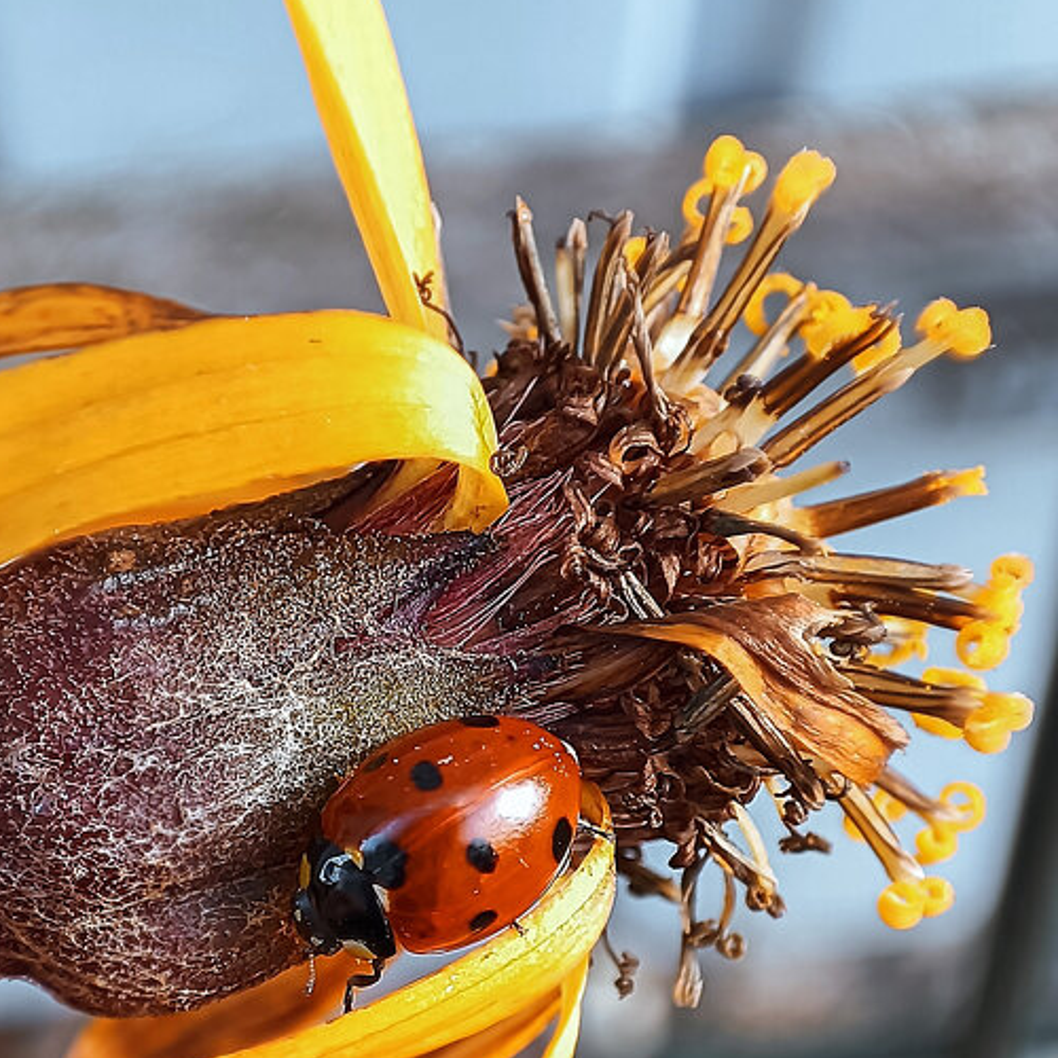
Judging from the image, how far is the point at <337, 428> from the dried flower center at <722, 551>? Reply in plain English. The distance separating the point at <337, 428> and the dried flower center at <722, 551> is roughly 1.3 cm.
Where along the depth axis is the dried flower center at <722, 551>, counting from the camera? Reply in plain English. Measured from the camera, the dried flower center at <722, 551> is 5.4 cm away.
Quick one: depth of the point at <309, 900>? Reply in plain English. Relative to the camera, the point at <309, 900> sits at a depth of 5.1 cm.
How far are the point at <309, 900> and the point at <314, 621> from each other? Reply in plain English. The distance separating the point at <309, 900> and the point at <314, 621> is roughly 0.6 cm.
Quick sanity check: the point at <337, 428> more than 2 cm out from the camera? Return a boolean. true
what depth is the point at <314, 621> at
Reply in plain English. From where the picture was taken, the point at <314, 621> is about 5.0 cm away.
How far does the point at <984, 720> lie from the point of view of this shot? Reply in plain English. The range from the camera to the point at <984, 720> is 5.5 cm.
